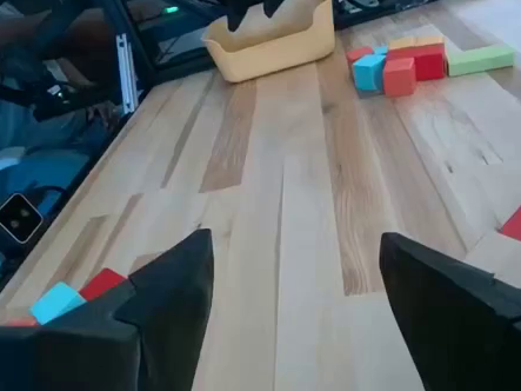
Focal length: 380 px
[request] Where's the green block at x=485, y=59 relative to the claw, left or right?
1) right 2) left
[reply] 1
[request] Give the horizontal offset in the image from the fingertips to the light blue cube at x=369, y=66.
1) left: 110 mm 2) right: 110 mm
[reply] 2
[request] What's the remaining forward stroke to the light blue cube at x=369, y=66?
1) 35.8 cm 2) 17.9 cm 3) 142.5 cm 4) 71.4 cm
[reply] 1
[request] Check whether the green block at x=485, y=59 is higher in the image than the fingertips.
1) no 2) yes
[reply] 2
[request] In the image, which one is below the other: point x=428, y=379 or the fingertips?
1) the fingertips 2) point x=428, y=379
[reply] 2
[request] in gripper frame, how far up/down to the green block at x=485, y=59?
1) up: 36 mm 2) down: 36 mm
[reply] 1
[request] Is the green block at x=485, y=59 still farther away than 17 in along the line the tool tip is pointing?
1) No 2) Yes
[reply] 1
